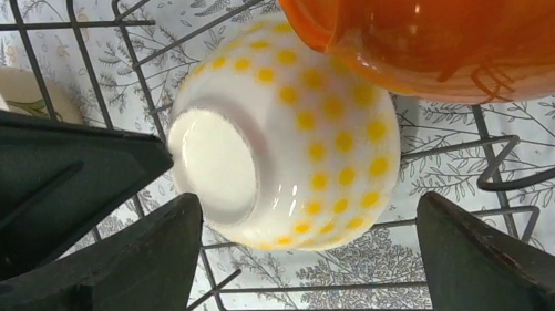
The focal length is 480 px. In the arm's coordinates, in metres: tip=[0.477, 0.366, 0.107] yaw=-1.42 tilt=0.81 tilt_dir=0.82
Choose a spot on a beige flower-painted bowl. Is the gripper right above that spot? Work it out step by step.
Beige flower-painted bowl: at (4, 85)
Where the gripper would land: (387, 156)
Offset right in the picture ≈ -0.272 m
Offset up in the picture ≈ 0.011 m
Picture right, in the arm's axes = (cos(yaw), sin(yaw)) = (cos(-1.42), sin(-1.42)) = (0.150, -0.989)
Picture up, in the arm's axes = (-sin(yaw), cos(yaw)) = (0.989, 0.150)
Move = offset right × picture right + offset up × picture up = -0.272 × (0.150, -0.989) + 0.011 × (0.989, 0.150) = (-0.030, 0.271) m
Target = tip + move = (0.477, 0.366) + (-0.030, 0.271) = (0.447, 0.637) m
Distance to move = √((-0.030)² + 0.271²) = 0.273 m
Lined up (within 0.02 m)? 0.273 ≥ 0.02, so no
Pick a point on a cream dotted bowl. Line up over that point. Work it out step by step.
Cream dotted bowl: at (281, 143)
Where the gripper would land: (387, 156)
Offset right in the picture ≈ -0.026 m
Offset up in the picture ≈ 0.010 m
Picture right, in the arm's axes = (cos(yaw), sin(yaw)) = (cos(-1.42), sin(-1.42)) = (0.150, -0.989)
Picture up, in the arm's axes = (-sin(yaw), cos(yaw)) = (0.989, 0.150)
Move = offset right × picture right + offset up × picture up = -0.026 × (0.150, -0.989) + 0.010 × (0.989, 0.150) = (0.006, 0.027) m
Target = tip + move = (0.477, 0.366) + (0.006, 0.027) = (0.483, 0.393) m
Distance to move = √(0.006² + 0.027²) = 0.028 m
Already lined up (within 0.02 m)? 0.028 ≥ 0.02, so no
